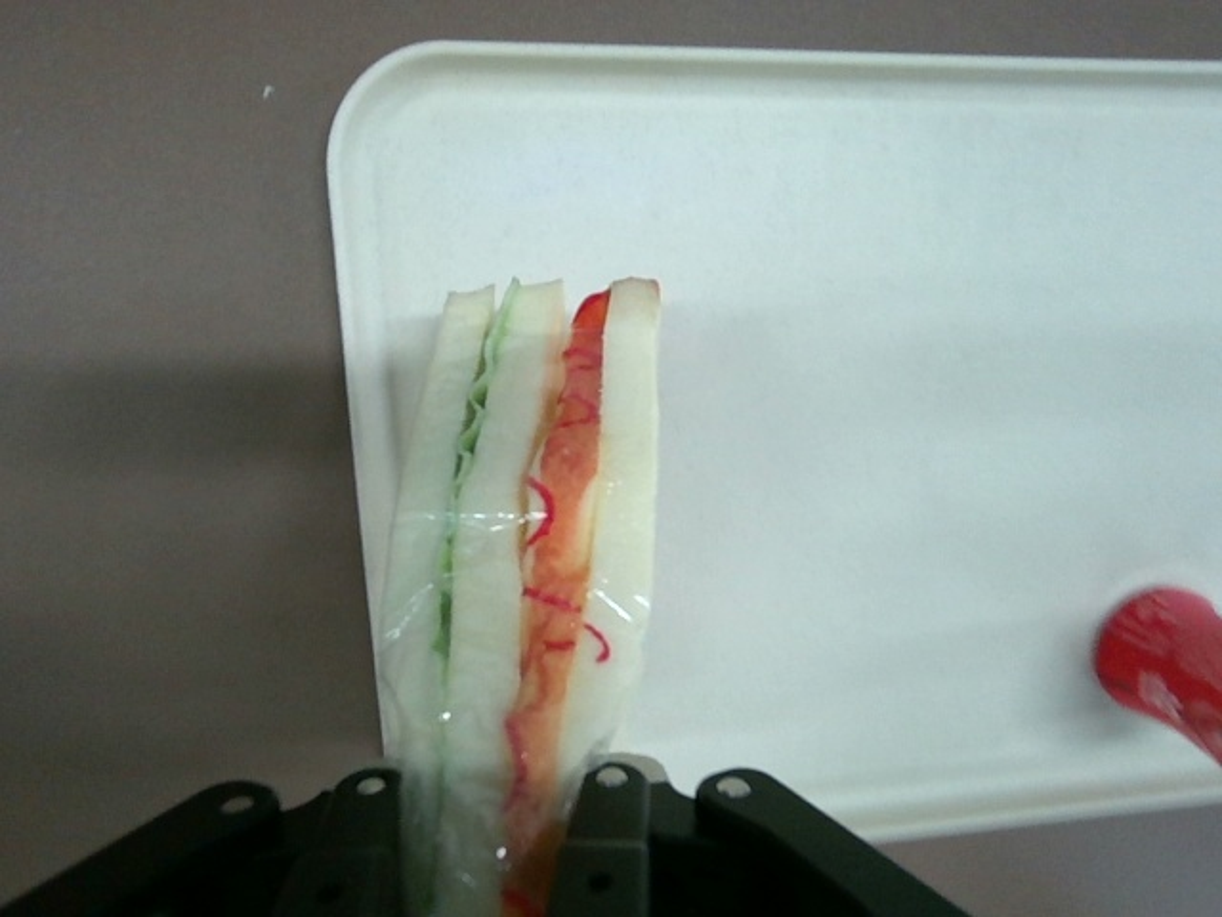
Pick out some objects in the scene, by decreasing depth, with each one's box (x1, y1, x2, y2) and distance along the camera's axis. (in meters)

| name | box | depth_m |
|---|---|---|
| red plastic object | [1094, 588, 1222, 762] | 0.267 |
| white tray | [328, 44, 1222, 839] | 0.251 |

